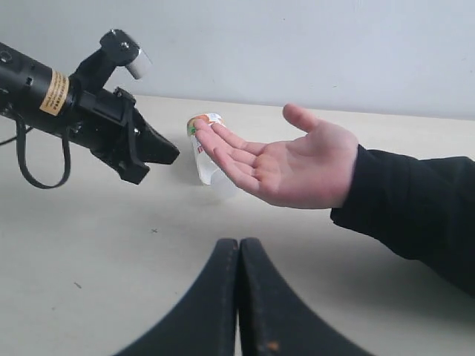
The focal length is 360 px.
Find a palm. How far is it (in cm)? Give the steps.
Location: (304, 172)
Endpoints: (203, 146), (353, 163)
Apparent size = √((353 - 203)² + (163 - 146)²) = 151 px
True size ≈ 13.7 cm
Depth = focal length × true size / apparent size = 360 × 13.7 / 151 = 32.7 cm
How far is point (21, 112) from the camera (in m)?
0.312
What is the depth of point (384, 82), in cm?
68.0
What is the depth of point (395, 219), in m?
0.296
